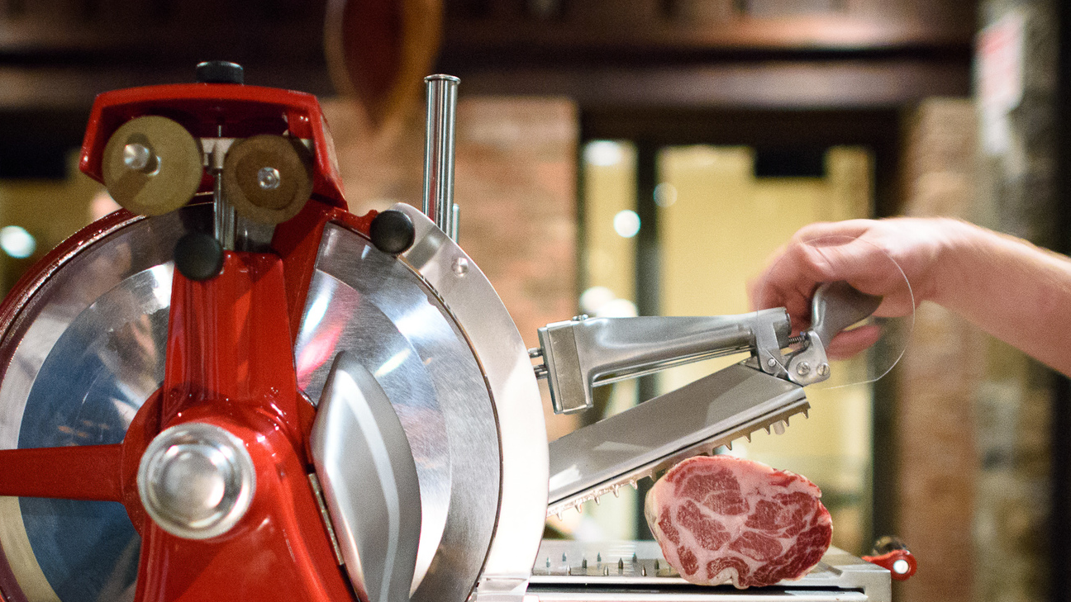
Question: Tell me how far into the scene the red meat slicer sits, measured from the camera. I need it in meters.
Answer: 0.794

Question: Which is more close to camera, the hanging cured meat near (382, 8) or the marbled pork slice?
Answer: marbled pork slice

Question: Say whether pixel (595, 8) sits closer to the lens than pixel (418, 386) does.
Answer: no

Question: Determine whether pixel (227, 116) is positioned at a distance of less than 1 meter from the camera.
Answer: yes

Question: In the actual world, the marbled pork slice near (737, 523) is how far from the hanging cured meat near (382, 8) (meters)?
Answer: 2.334

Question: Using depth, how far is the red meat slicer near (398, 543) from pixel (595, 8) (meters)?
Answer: 3.042

